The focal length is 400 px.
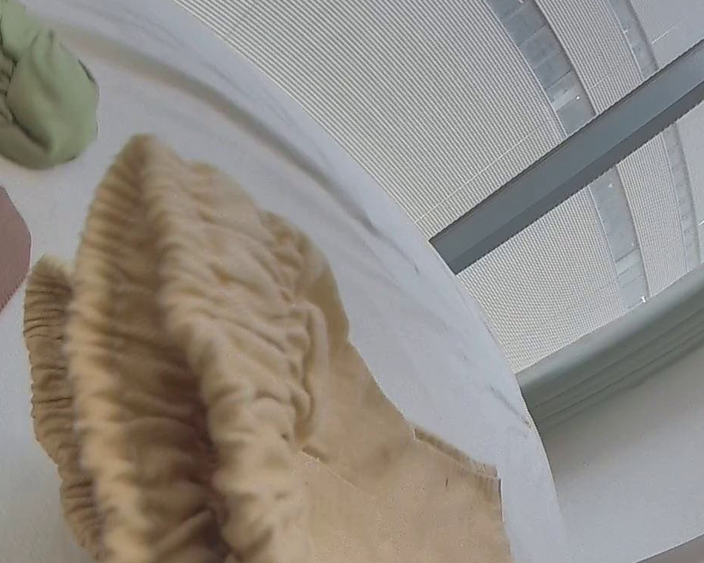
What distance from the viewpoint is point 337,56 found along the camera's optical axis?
113.7 centimetres

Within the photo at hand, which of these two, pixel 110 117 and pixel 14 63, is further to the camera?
pixel 110 117

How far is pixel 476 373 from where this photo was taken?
2.395 ft

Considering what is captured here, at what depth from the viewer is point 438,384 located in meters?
0.47

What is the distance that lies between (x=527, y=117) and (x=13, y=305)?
5.043ft

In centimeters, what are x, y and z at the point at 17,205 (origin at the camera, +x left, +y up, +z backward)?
(13.8, 4.3, -13.4)

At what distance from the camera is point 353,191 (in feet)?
2.38

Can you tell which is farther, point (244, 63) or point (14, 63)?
point (244, 63)

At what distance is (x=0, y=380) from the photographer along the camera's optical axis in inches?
3.42

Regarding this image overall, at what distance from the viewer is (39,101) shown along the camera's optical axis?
14.8 centimetres

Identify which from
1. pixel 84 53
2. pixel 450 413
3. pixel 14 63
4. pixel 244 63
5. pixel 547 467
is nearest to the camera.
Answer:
pixel 14 63

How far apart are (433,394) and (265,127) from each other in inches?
14.68

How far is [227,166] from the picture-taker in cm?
33.4

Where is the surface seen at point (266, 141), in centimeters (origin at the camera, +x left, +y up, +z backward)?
(9.2, 16.8, -47.1)

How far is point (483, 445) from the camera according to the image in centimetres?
50.8

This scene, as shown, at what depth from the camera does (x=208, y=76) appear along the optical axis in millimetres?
491

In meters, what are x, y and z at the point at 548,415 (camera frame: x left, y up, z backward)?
(-0.969, -0.567, -1.840)

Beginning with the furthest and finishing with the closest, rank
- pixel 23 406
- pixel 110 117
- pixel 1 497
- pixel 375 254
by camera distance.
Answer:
pixel 375 254
pixel 110 117
pixel 23 406
pixel 1 497

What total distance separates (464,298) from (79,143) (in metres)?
1.23

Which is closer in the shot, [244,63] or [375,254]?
[375,254]

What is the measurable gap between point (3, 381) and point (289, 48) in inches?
47.94

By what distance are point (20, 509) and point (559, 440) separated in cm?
220.5

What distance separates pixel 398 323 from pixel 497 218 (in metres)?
1.12
